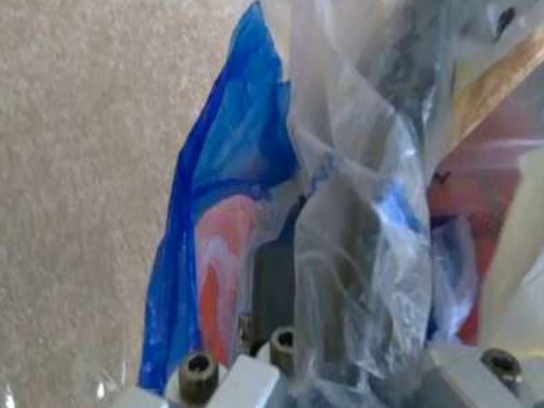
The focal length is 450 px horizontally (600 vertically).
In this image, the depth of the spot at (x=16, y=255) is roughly 39.5 cm.
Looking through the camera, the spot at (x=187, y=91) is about 54.6 cm away.
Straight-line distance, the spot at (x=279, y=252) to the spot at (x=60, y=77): 39.4 cm.
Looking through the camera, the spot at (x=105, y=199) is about 45.7 cm away.
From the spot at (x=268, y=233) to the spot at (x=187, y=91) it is 43.0 cm.
